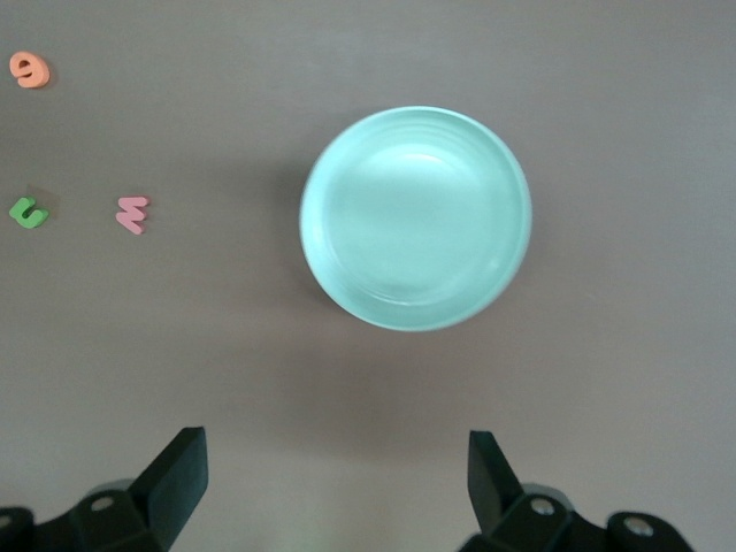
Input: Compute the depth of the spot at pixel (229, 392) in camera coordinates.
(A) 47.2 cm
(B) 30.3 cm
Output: A
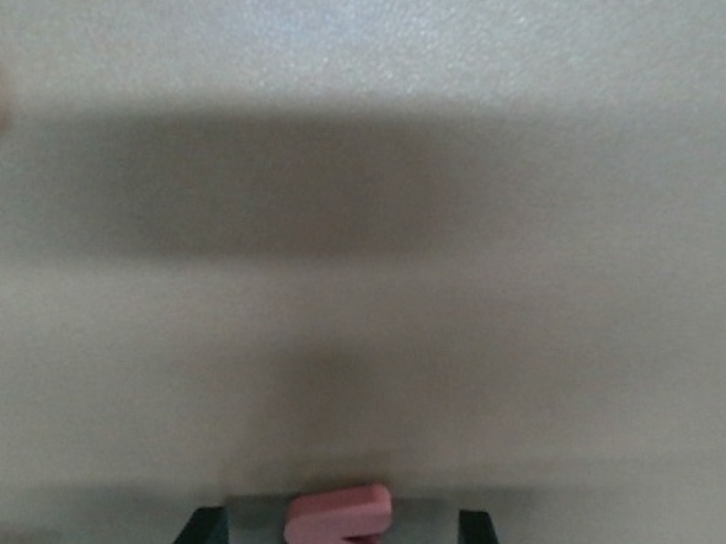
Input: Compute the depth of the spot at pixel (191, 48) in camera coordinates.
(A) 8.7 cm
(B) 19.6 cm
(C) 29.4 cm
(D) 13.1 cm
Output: D
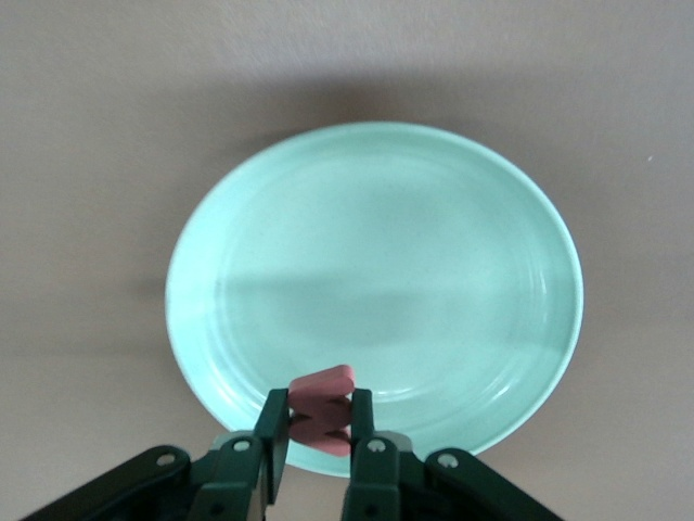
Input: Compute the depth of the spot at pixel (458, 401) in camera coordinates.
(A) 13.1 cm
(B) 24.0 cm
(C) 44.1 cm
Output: B
